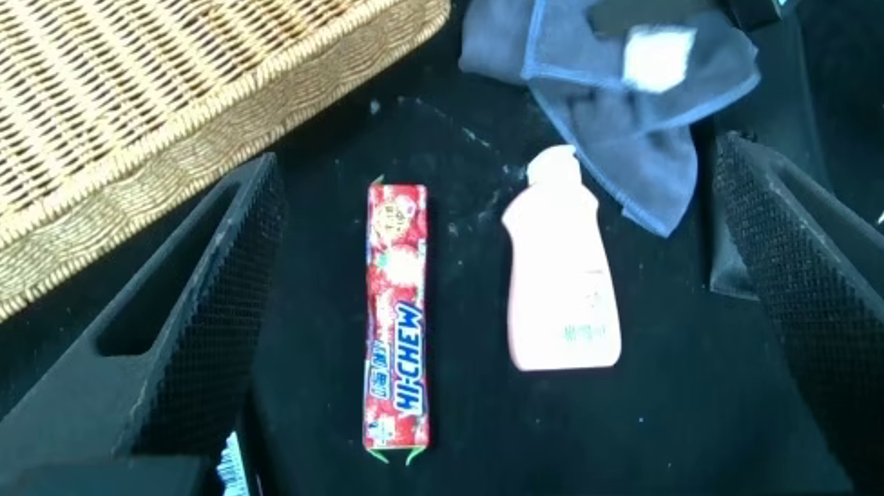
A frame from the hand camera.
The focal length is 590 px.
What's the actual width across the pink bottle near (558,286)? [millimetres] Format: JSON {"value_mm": 47}
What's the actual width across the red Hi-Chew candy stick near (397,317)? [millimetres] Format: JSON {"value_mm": 28}
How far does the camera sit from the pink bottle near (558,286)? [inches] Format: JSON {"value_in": 11.2}
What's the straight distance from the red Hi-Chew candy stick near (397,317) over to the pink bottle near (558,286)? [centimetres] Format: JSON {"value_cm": 7.9}
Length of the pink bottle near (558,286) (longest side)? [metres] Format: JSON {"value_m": 0.114}
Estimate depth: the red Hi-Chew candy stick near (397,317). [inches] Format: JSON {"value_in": 11.0}
